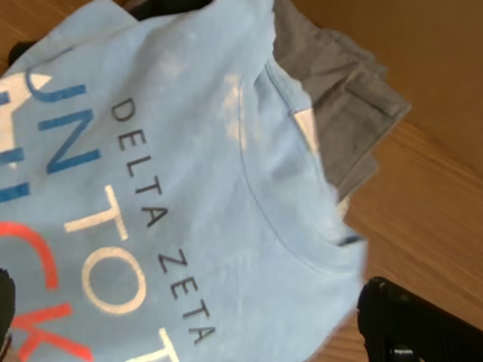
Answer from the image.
(1) How far to go forward till I'm level with the blue fabric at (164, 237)? [inches] Digits only.
Solution: 3.8
(2) Does the blue fabric appear on the right-hand side relative to the gripper?
Solution: No.
